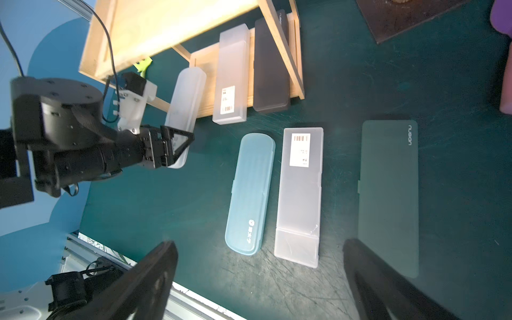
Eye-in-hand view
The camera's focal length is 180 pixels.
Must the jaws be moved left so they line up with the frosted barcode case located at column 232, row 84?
yes
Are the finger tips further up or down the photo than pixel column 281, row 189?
The finger tips are further down in the photo.
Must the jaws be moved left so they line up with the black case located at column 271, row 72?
no
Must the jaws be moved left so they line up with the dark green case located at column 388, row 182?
no
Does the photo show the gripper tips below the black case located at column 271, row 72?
Yes.
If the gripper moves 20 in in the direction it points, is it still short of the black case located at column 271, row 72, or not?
no
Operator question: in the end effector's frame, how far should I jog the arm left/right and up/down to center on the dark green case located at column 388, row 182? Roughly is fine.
It's 8 in right and 3 in down in the gripper's frame.
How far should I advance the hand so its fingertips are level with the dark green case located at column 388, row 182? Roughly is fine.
Approximately 6 in.
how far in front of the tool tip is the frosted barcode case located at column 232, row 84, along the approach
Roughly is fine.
Still 14 in.
